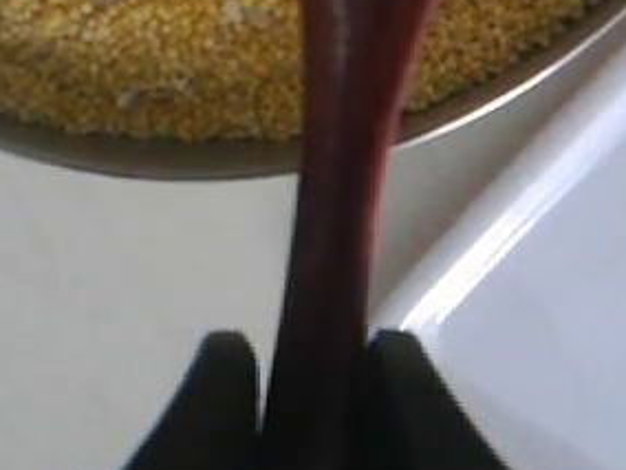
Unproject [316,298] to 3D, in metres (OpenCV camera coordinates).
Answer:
(0.000, 0.006, 0.106)

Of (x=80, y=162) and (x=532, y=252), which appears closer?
(x=80, y=162)

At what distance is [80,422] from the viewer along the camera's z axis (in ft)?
0.84

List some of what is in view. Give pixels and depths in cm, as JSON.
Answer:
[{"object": "wooden spoon", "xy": [349, 95], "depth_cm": 10.3}]

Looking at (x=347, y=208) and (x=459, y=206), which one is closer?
(x=347, y=208)

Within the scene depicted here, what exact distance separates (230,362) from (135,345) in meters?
0.14

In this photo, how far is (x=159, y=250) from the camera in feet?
0.77

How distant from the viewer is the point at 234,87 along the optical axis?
152 mm

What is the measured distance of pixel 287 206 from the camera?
232mm

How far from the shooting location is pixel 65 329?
0.24 m

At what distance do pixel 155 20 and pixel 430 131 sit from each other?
41 millimetres

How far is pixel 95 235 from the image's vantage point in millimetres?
231

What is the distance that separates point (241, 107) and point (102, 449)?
0.435 feet

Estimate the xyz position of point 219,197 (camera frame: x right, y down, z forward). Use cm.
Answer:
(-2.0, -0.8, 22.9)

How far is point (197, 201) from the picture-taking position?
230mm

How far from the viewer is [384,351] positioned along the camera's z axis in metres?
0.11

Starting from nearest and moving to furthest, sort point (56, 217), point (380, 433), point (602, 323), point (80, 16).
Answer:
point (380, 433) < point (80, 16) < point (56, 217) < point (602, 323)

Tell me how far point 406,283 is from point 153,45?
0.11m
